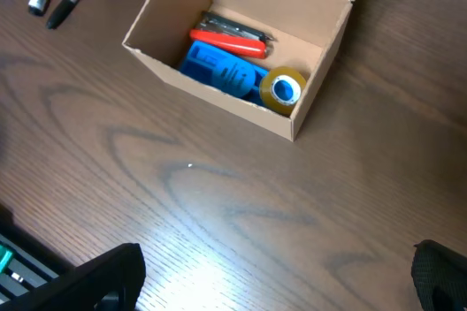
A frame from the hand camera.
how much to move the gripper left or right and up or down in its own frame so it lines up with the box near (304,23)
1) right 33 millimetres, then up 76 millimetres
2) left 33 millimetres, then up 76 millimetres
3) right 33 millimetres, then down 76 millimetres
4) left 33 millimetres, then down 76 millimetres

1) right 33 millimetres, then up 76 millimetres

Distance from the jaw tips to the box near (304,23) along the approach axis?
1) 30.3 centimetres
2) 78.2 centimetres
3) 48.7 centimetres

1) 30.3 centimetres

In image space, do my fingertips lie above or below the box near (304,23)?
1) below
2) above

1) below

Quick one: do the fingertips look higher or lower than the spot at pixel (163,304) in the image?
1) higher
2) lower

1) higher

